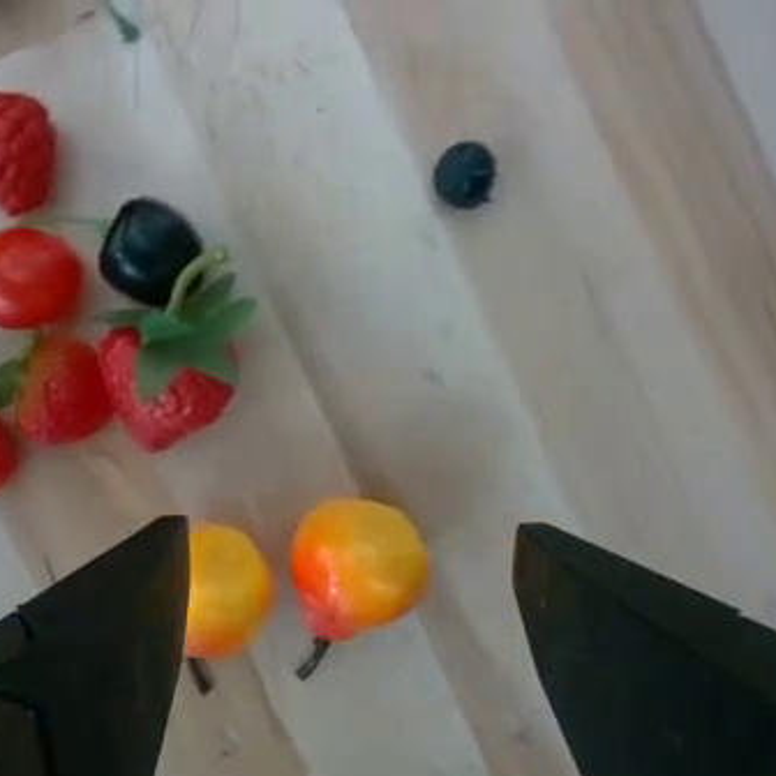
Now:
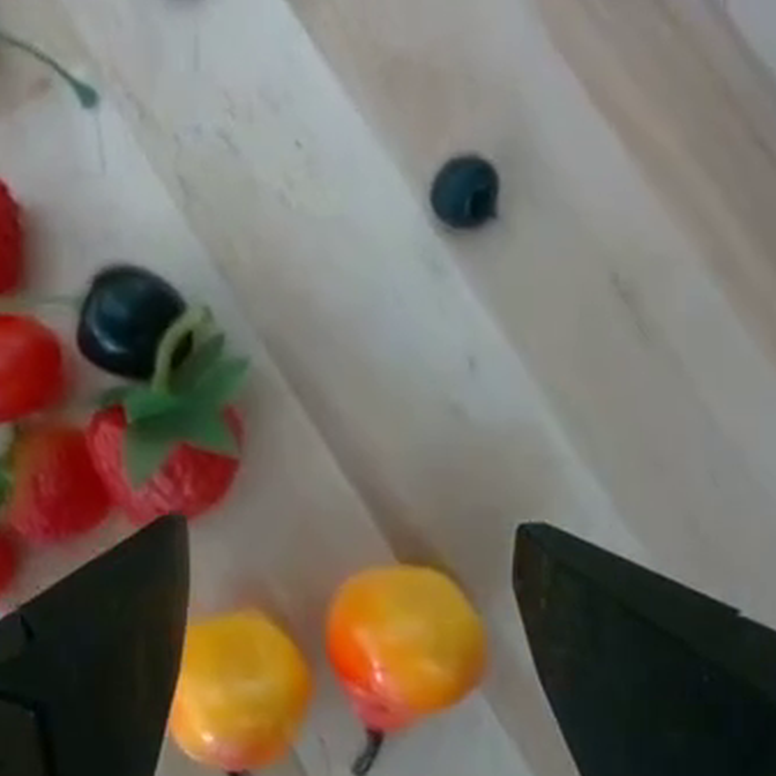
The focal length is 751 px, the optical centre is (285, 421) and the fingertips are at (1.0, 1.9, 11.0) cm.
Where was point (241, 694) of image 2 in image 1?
[209, 594]
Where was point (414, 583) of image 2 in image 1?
[374, 516]
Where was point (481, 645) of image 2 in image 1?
[424, 574]
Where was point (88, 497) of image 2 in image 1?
[95, 407]
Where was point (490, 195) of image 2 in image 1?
[487, 181]
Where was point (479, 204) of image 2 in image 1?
[476, 188]
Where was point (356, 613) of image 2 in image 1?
[321, 536]
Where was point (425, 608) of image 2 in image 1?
[381, 538]
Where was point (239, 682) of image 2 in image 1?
[208, 585]
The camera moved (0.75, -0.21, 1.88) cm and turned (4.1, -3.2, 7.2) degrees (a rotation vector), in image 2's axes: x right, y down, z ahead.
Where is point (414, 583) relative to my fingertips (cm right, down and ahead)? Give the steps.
Same point in image 1: (374, 516)
Lens distortion: small
With the camera's turn undone = (374, 516) rotated by (-4.1, 3.2, -7.2) degrees = (433, 557)
Parallax in y = 557 - 583 = -26 px
Pixels from centre = 557 - 421 = 136 px
Depth = (focal length * move down - pixels from centre * move ahead) / parallax = (751 * (-0.21) - 136 * 1.88) / (-26) = (-157.71 - 255.68) / (-26) = -413.39 / (-26) = 15.9 cm
Right of the camera = (x - centre x) * depth / focal length = (414 - 285) * 15.9 / 751 = 2.7 cm
Down from the camera = (y - centre y) * depth / focal length = (583 - 421) * 15.9 / 751 = 3.4 cm
Offset = (right, down, depth) - fingertips = (2.7, 3.4, 15.9) - (1.0, 1.9, 11.0) = (1.7, 1.5, 4.9) cm
Between the fingers? no
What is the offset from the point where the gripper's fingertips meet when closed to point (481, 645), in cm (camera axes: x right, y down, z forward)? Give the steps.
Same point in image 1: (424, 574)
Lens distortion: small
With the camera's turn undone = (424, 574) rotated by (-4.1, 3.2, -7.2) degrees = (493, 611)
Parallax in y = 611 - 645 = -34 px
Pixels from centre = 611 - 421 = 190 px
Depth = (focal length * move down - pixels from centre * move ahead) / parallax = (751 * (-0.21) - 190 * 1.88) / (-34) = (-157.71 - 357.2) / (-34) = -514.91 / (-34) = 15.1 cm
Right of the camera = (x - centre x) * depth / focal length = (481 - 285) * 15.1 / 751 = 3.9 cm
Down from the camera = (y - centre y) * depth / focal length = (645 - 421) * 15.1 / 751 = 4.5 cm
Offset = (right, down, depth) - fingertips = (3.9, 4.5, 15.1) - (1.0, 1.9, 11.0) = (2.9, 2.6, 4.1) cm
Between the fingers? no
